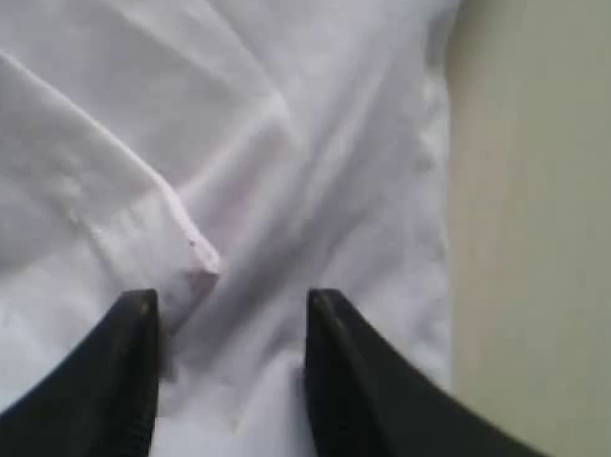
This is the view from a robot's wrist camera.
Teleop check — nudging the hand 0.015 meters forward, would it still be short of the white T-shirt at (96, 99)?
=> yep
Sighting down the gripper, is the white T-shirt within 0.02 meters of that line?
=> nope
